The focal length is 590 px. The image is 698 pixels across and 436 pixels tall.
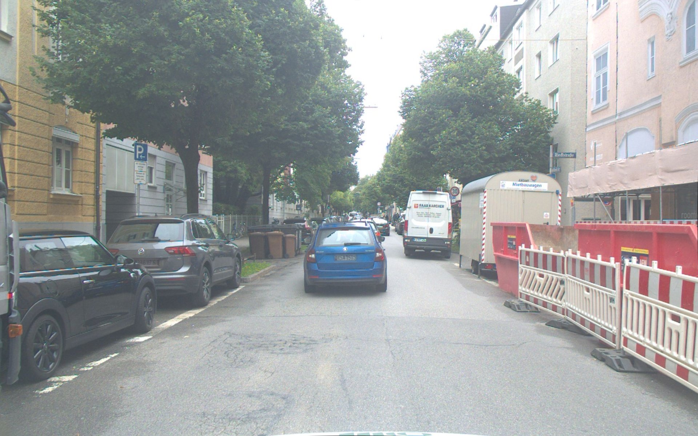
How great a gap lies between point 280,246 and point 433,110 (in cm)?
1083

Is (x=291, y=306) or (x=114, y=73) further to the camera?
(x=114, y=73)

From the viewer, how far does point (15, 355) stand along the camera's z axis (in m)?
4.07

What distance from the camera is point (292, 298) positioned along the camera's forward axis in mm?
11659

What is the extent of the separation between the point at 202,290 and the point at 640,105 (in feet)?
49.9

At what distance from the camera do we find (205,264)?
1062 cm

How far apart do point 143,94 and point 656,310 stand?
10.9m

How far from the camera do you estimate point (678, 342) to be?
559cm

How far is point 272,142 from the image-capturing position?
25.5 metres

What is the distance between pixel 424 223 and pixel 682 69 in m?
10.6

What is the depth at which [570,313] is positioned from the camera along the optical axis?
351 inches

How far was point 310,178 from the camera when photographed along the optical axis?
44809 millimetres

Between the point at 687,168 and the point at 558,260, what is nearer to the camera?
the point at 558,260

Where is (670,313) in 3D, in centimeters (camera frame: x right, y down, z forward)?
(310, 92, 576)

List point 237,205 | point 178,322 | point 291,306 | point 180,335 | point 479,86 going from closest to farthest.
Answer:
1. point 180,335
2. point 178,322
3. point 291,306
4. point 479,86
5. point 237,205

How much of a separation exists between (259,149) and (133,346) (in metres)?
19.3

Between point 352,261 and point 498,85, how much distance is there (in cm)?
2171

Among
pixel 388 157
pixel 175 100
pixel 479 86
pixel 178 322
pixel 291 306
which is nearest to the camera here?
pixel 178 322

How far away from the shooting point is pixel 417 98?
30743 millimetres

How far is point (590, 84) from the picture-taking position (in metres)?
23.1

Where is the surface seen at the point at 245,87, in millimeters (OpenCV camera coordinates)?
(-2768, -3048, 14814)

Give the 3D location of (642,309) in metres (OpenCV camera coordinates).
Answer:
(3.08, 0.97, 6.28)
